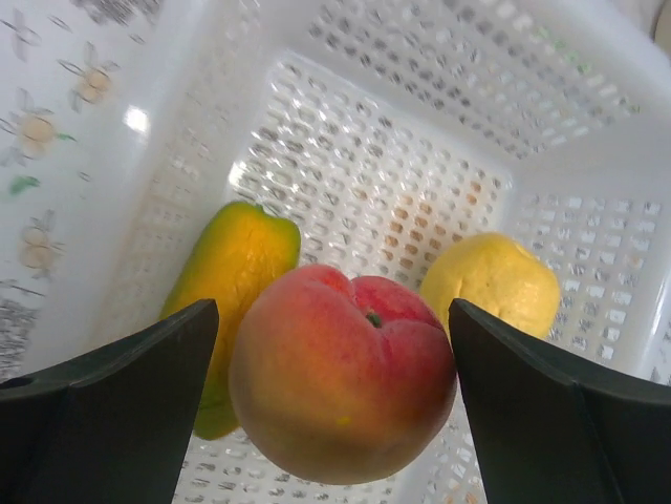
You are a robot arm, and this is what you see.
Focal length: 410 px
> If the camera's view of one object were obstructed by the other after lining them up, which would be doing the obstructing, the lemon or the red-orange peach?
the red-orange peach
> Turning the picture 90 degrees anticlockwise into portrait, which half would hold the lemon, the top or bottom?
top
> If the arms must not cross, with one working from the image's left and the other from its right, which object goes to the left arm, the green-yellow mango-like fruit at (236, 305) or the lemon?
the green-yellow mango-like fruit
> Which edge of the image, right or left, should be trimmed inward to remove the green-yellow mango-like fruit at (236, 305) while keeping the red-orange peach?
left
